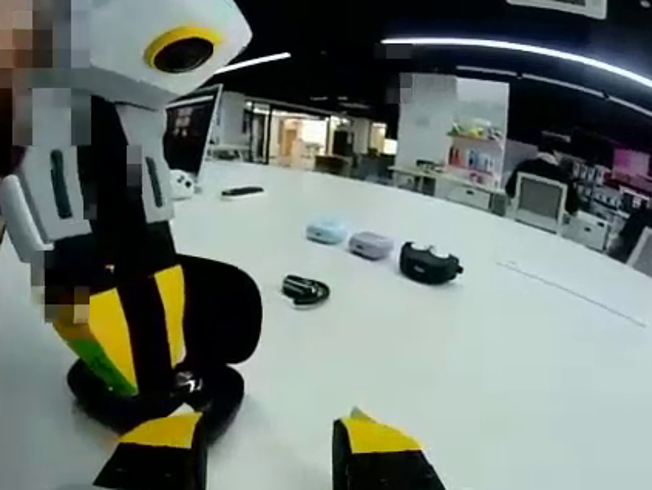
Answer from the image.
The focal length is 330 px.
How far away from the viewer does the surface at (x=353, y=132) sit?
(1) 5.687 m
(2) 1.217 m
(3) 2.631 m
(1)
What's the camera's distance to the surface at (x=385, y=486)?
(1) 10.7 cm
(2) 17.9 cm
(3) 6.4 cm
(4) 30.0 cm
(3)
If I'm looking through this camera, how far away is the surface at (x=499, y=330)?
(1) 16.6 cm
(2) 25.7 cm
(2)
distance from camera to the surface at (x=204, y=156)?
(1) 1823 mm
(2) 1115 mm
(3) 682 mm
(3)
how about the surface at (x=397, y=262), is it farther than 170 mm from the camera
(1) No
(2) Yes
(2)
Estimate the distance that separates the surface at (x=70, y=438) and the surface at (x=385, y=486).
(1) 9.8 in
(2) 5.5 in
(2)
